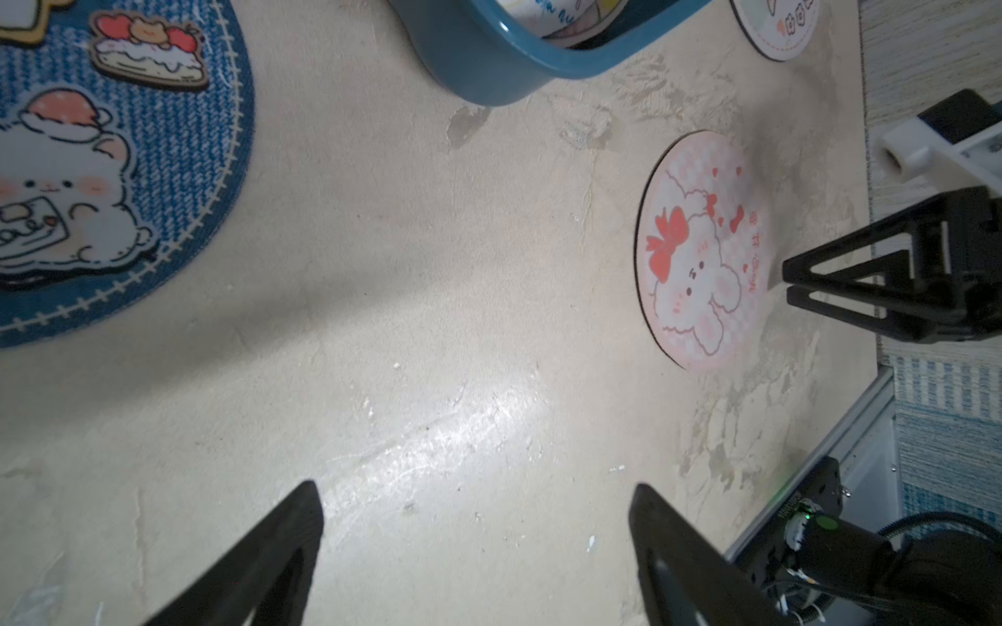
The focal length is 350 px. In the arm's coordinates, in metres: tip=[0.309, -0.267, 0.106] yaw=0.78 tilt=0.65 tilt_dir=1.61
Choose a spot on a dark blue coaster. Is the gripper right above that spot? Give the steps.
Dark blue coaster: pixel (107, 163)
Where the gripper would land: (409, 414)
Gap right in the picture ≈ -0.106 m
Gap up in the picture ≈ 0.098 m
Picture right, in the arm's axes = (cos(yaw), sin(yaw)) = (cos(0.78), sin(0.78)) = (0.711, 0.703)
Picture up, in the arm's axes = (-sin(yaw), cos(yaw)) = (-0.703, 0.711)
Move = gap right × picture right + gap up × picture up = -0.106 × (0.711, 0.703) + 0.098 × (-0.703, 0.711) = (-0.144, -0.005) m
Goal = tip + move = (0.309, -0.267) + (-0.144, -0.005) = (0.165, -0.272) m
Length of the move = √((-0.144)² + (-0.005)²) = 0.144 m
Lined up (within 0.02 m)? 0.144 ≥ 0.02, so no
